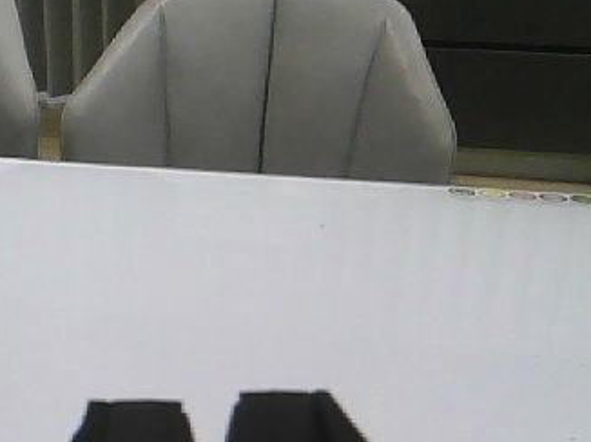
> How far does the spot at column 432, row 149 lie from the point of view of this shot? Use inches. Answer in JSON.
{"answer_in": 40.7}
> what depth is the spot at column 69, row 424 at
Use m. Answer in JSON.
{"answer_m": 0.460}
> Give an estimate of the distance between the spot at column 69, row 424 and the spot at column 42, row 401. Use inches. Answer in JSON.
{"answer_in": 1.1}
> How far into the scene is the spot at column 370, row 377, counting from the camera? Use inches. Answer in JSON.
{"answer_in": 21.1}
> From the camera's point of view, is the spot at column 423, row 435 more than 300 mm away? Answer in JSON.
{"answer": true}
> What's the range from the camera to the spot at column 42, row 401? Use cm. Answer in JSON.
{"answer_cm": 47.8}
